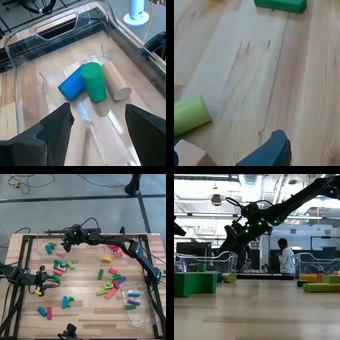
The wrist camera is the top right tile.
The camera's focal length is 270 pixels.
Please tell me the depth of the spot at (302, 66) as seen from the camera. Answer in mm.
309
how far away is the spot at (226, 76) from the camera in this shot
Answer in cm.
32.3
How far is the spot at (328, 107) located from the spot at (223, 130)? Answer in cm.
10.6
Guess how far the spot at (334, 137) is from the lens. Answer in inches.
9.3
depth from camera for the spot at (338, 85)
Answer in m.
0.278
